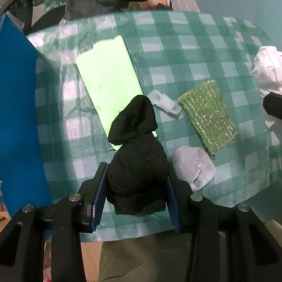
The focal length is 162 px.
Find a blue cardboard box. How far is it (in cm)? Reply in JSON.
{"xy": [14, 115], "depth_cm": 15.7}
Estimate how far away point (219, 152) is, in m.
0.238
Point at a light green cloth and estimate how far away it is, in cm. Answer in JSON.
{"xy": [109, 78], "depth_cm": 23.5}
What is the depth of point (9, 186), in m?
0.119
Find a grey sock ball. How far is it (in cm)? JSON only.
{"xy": [193, 166], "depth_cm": 18.9}
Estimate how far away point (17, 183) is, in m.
0.137
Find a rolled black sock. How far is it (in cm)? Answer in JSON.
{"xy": [135, 152], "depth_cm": 9.9}
